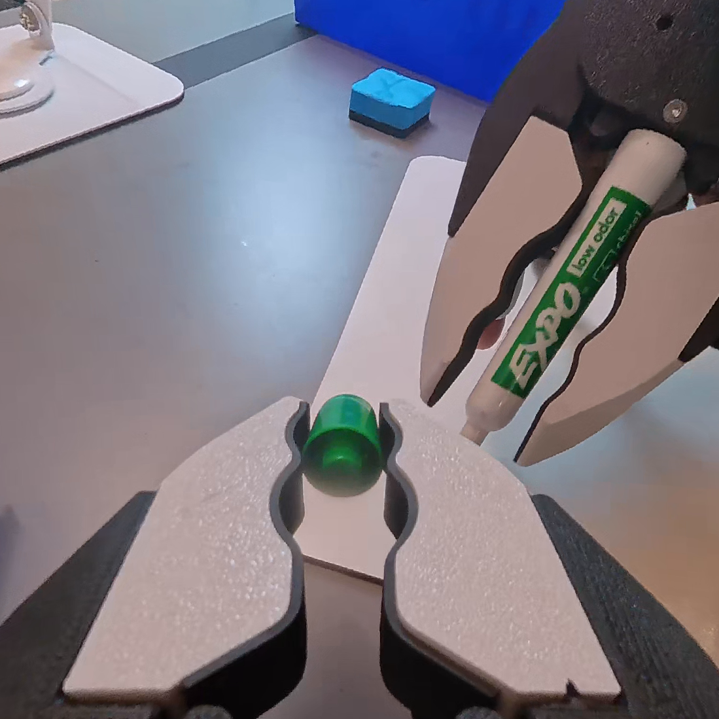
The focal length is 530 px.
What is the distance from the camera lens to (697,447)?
24.8 cm

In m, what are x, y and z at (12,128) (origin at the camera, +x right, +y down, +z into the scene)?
(-0.219, -0.140, 0.354)

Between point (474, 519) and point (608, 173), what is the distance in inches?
4.83

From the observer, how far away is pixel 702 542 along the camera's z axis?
212 millimetres

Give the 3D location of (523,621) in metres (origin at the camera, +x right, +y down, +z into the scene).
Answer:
(0.022, 0.036, 0.068)

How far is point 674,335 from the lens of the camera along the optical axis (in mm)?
155

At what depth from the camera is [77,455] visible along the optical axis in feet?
0.664

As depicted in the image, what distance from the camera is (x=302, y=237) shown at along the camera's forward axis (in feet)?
1.061

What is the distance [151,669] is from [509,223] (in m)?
0.157

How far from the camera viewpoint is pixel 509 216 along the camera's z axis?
17.4 cm

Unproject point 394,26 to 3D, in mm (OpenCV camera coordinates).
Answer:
(28, -276, 504)

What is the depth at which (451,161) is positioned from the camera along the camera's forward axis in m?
0.407

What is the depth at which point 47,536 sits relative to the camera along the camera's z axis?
177 mm

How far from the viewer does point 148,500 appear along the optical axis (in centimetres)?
8.9
